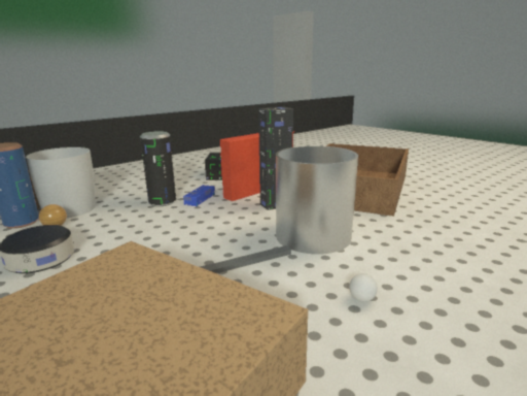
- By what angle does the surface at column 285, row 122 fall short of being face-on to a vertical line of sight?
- 90 degrees
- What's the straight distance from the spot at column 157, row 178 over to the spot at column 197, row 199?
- 80 mm
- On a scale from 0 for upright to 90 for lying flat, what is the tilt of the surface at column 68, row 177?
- 1 degree
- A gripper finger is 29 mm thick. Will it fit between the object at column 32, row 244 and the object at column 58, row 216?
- yes
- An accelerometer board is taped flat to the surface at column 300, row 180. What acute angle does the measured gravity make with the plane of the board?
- 0 degrees
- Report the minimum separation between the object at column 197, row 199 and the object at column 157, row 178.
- 21 mm
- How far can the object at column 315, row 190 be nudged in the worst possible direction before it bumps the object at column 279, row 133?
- 70 mm
